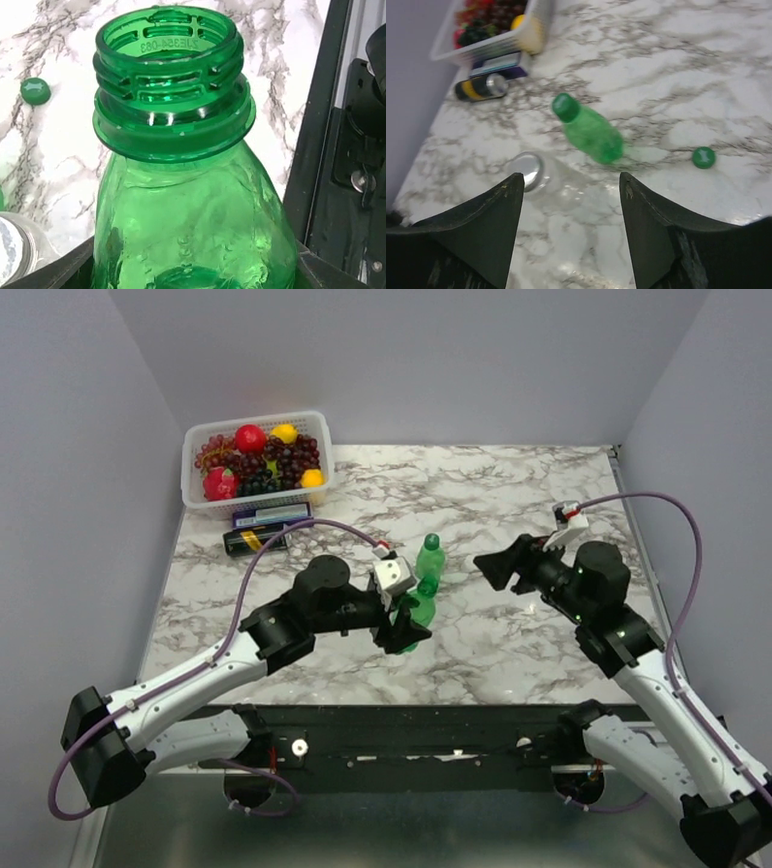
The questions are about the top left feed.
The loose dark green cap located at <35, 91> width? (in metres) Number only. 0.031
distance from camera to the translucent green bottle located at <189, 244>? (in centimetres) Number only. 8.3
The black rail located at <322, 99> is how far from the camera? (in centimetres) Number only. 48.8
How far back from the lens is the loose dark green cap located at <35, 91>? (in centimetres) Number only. 41.0
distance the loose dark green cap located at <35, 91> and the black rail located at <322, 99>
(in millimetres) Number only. 343
